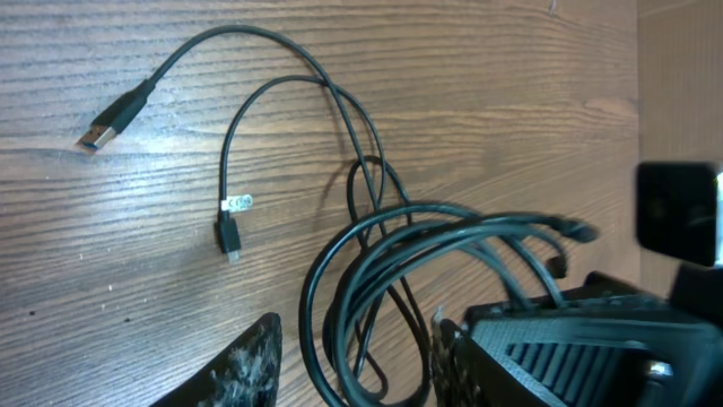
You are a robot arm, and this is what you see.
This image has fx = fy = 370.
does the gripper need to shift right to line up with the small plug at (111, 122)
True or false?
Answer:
False.
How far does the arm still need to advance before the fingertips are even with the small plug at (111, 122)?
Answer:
Approximately 12.6cm.
